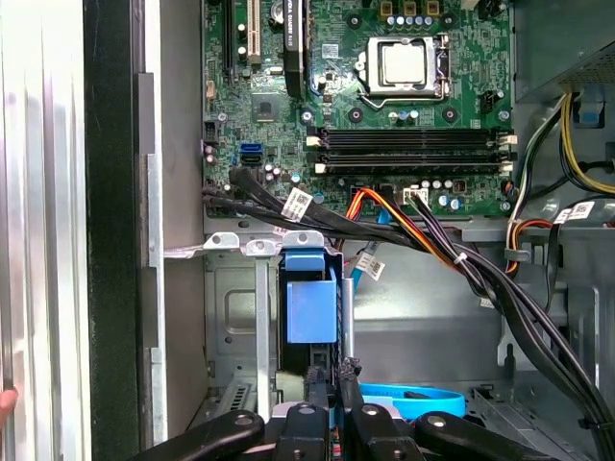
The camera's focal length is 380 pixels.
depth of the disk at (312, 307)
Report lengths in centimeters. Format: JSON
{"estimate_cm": 16.0}
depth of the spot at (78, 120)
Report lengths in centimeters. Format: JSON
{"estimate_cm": 31.5}
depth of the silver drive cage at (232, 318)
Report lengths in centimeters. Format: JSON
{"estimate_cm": 31.3}
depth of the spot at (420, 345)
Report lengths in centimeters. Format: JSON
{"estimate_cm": 31.9}
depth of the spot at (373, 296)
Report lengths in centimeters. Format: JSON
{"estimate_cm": 31.8}
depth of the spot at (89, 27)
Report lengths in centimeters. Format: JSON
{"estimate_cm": 14.0}
